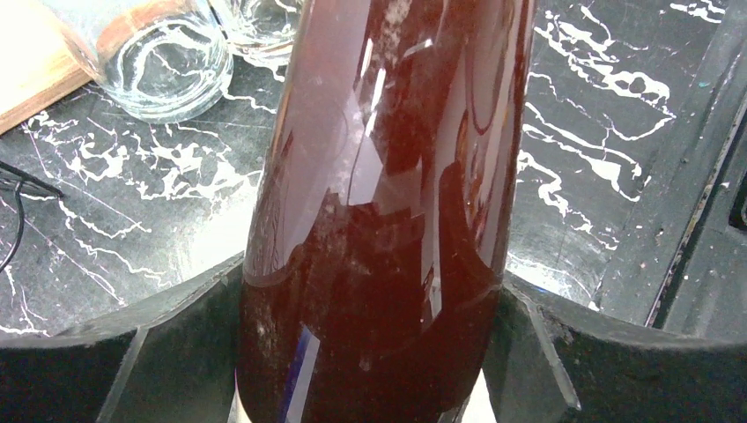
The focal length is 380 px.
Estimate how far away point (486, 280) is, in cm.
9.4
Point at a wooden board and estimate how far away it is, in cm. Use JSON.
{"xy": [40, 72], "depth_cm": 28.8}
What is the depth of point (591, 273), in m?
0.228
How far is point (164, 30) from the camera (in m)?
0.228
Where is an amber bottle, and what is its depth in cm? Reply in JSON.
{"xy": [374, 260], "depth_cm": 8.2}
